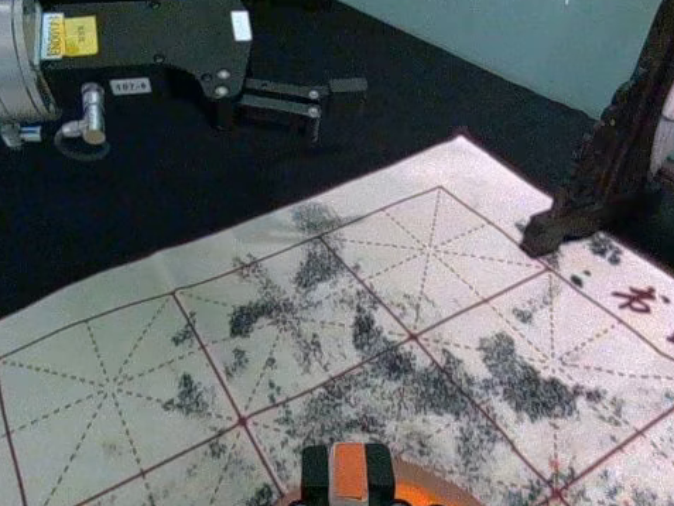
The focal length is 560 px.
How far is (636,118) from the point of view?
0.29 metres

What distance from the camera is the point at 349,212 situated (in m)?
0.37

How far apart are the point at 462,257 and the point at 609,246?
0.09 meters

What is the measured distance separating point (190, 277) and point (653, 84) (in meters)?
0.27

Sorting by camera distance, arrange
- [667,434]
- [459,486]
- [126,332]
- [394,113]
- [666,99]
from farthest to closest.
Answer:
[394,113]
[126,332]
[666,99]
[667,434]
[459,486]

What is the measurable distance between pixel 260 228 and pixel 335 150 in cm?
10.3

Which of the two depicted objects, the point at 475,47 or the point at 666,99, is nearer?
the point at 666,99

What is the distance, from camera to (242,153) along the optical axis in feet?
1.42

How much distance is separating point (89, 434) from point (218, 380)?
0.211ft

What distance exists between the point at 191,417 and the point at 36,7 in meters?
0.20

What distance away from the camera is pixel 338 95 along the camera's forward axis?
0.860 ft

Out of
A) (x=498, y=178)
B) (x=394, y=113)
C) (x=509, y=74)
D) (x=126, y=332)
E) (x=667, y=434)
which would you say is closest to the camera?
(x=667, y=434)

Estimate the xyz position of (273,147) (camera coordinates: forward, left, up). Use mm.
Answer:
(438, 50, 82)

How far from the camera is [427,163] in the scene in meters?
0.41

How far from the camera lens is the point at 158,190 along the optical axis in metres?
0.40

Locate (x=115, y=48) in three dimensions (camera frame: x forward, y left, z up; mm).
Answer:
(254, 101, 93)

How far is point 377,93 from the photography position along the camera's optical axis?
1.636 ft

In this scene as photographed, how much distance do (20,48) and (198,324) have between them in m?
0.15

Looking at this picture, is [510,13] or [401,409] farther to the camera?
[510,13]

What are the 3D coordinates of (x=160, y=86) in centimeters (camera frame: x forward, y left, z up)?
(26.3, 8.3, 7.8)

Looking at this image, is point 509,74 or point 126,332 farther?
point 509,74

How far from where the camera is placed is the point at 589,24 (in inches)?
16.84

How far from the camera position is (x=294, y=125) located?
0.847 feet
